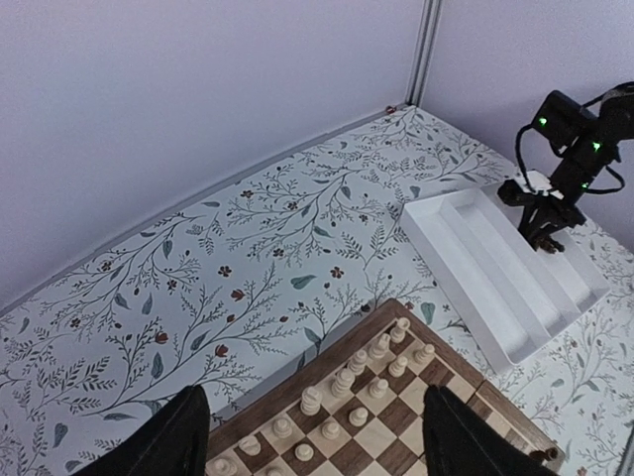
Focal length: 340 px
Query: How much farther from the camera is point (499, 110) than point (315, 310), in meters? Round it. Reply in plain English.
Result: Approximately 0.26 m.
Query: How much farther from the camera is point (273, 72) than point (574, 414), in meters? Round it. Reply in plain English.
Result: Approximately 0.20 m.
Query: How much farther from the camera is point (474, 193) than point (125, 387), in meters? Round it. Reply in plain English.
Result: Approximately 0.21 m.
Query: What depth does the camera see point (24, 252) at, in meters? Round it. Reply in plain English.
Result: Roughly 0.35 m from the viewpoint.
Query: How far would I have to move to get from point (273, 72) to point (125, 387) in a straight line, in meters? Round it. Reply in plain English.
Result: approx 0.48 m
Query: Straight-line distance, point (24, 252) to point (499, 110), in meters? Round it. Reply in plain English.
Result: Around 0.92 m, point to point.
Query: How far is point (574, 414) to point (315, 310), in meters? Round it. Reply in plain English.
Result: Best guess: 0.36 m.
